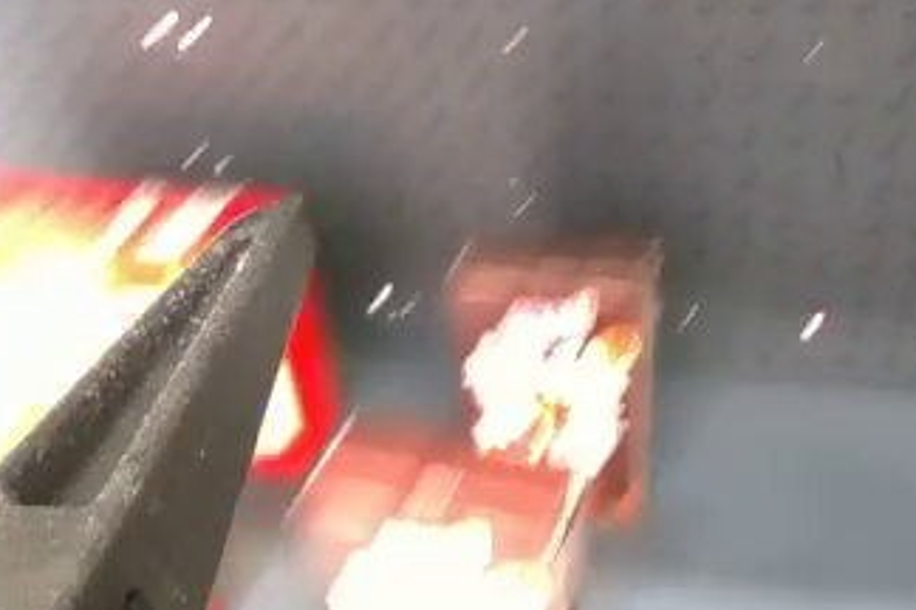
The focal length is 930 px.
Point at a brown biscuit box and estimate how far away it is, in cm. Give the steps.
Position in the image: (549, 303)
Edges: (462, 371), (652, 381)
Size in the image = sqrt((652 - 462)^2 + (381 - 371)^2) = 190 px
True size ≈ 9.0 cm
Distance from the camera = focal length * true size / size in the image = 930 * 9.0 / 190 = 44.1 cm
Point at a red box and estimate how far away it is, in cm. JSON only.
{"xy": [436, 529], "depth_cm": 33.3}
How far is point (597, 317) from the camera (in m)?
0.415
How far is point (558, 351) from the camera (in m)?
0.427
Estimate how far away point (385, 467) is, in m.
0.335
